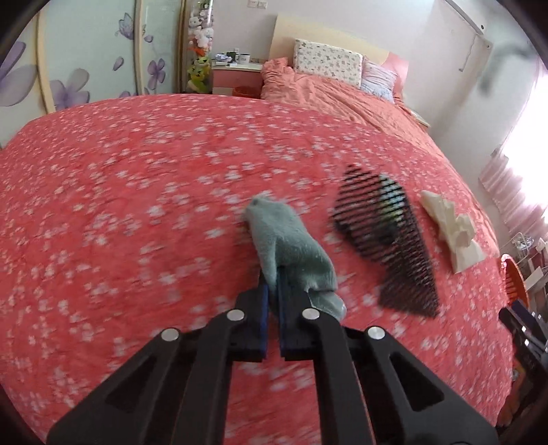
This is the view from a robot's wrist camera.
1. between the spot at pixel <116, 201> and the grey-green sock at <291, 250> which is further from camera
spot at pixel <116, 201>
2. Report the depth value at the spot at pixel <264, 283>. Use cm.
10.2
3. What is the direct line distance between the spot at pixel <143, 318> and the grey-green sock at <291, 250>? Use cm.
10.0
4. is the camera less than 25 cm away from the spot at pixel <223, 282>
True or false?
true
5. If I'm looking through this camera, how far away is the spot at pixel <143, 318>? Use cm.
10.2
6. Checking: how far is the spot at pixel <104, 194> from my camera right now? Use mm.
146
